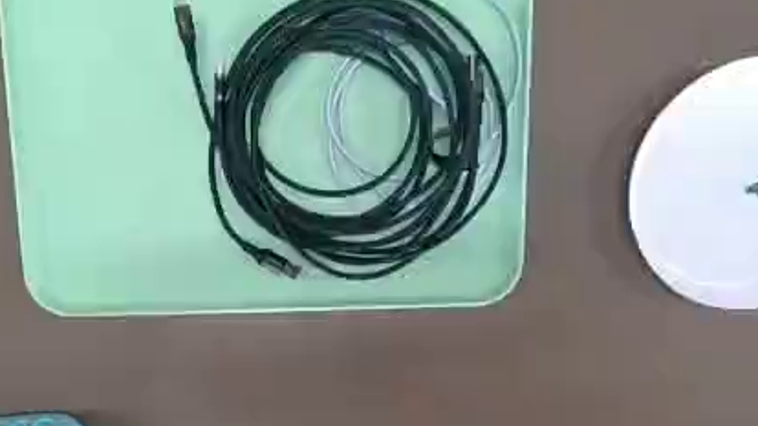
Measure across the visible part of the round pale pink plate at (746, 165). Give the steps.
Real size ≈ 18.3 cm
Edge pixels: (744, 59), (744, 308)
Size in the image = 308 - 59 = 249 px
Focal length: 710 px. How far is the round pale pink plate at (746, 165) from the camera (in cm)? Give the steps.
Distance from the camera = focal length * real size / size in the image = 710 * 18.3 / 249 = 52.2 cm
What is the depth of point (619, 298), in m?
0.547
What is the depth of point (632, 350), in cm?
55.4
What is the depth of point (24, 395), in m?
0.567
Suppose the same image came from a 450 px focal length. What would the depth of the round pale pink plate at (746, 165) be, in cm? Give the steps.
Distance from the camera = focal length * real size / size in the image = 450 * 18.3 / 249 = 33.1 cm
